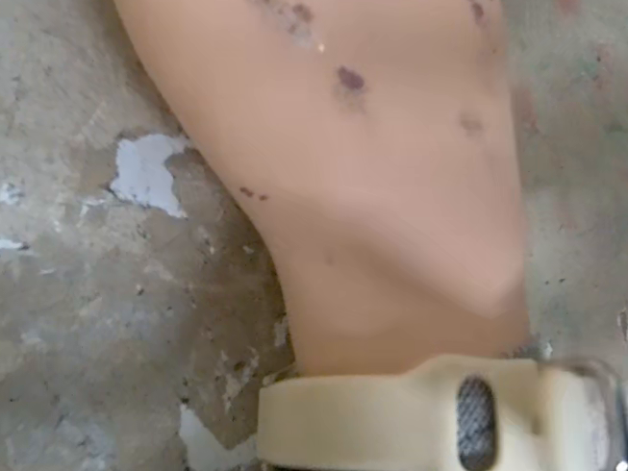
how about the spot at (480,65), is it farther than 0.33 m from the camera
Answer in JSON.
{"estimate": false}

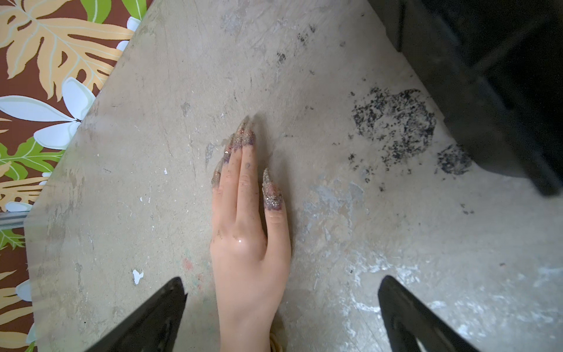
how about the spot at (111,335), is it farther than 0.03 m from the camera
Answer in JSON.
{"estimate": true}

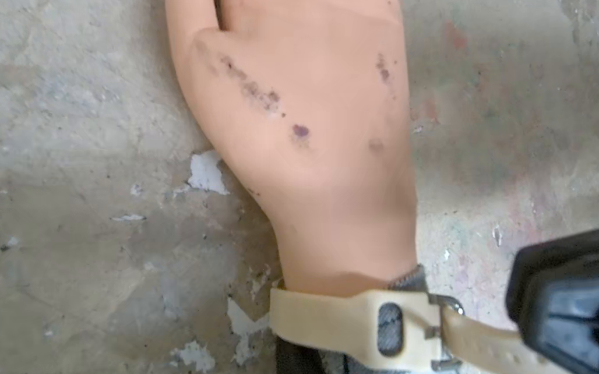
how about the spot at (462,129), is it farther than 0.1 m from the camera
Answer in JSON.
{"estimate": true}

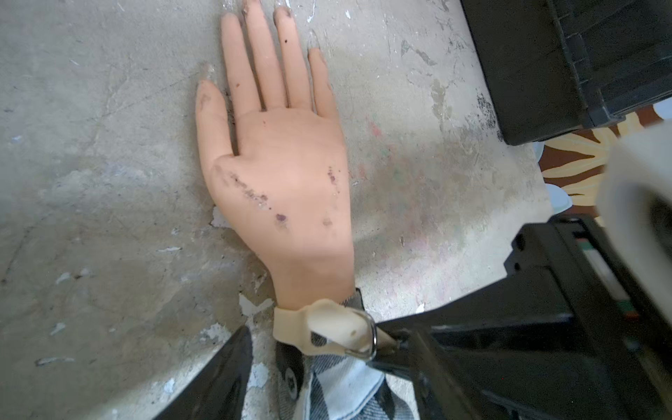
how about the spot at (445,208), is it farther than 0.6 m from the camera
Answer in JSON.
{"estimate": false}

